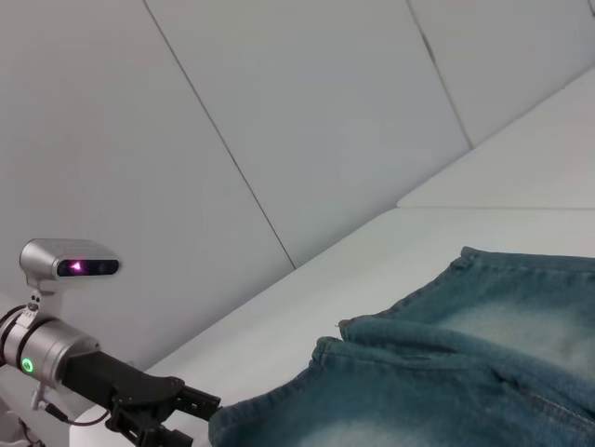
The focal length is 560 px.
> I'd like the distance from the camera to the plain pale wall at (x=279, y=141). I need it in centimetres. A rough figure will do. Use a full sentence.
Looking through the camera, the plain pale wall at (x=279, y=141) is about 91 cm away.
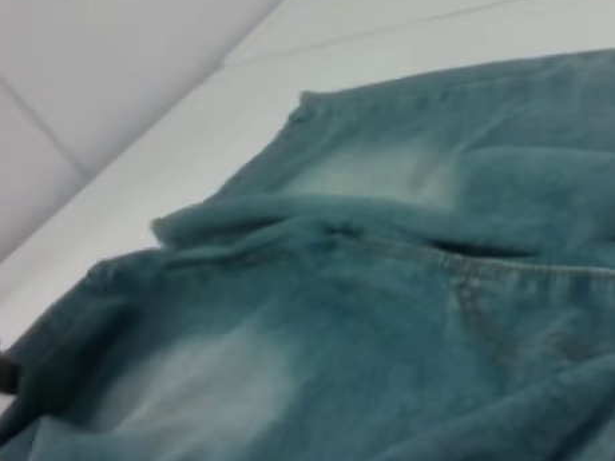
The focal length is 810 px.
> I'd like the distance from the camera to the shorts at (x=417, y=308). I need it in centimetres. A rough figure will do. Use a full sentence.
Looking through the camera, the shorts at (x=417, y=308) is about 36 cm away.
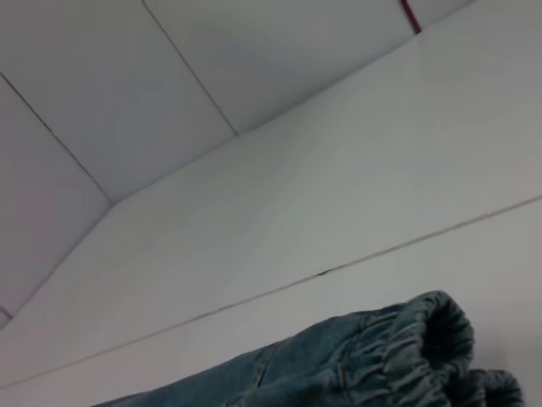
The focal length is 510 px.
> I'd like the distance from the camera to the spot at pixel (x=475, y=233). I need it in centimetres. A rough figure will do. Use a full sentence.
Looking through the camera, the spot at pixel (x=475, y=233) is about 36 cm away.
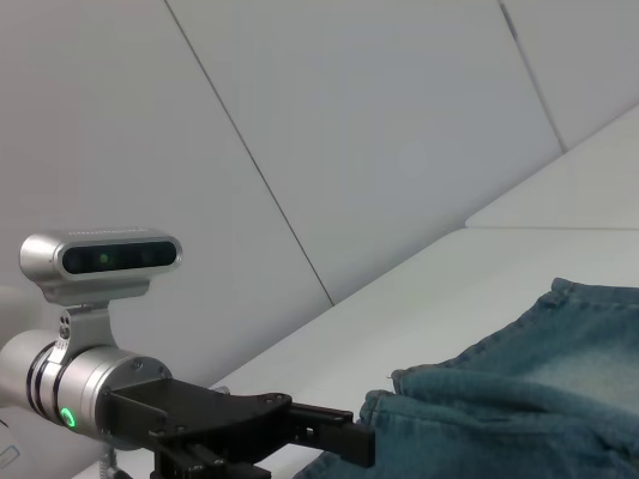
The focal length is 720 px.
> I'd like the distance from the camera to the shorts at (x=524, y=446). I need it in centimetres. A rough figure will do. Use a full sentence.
Looking through the camera, the shorts at (x=524, y=446) is about 43 cm away.
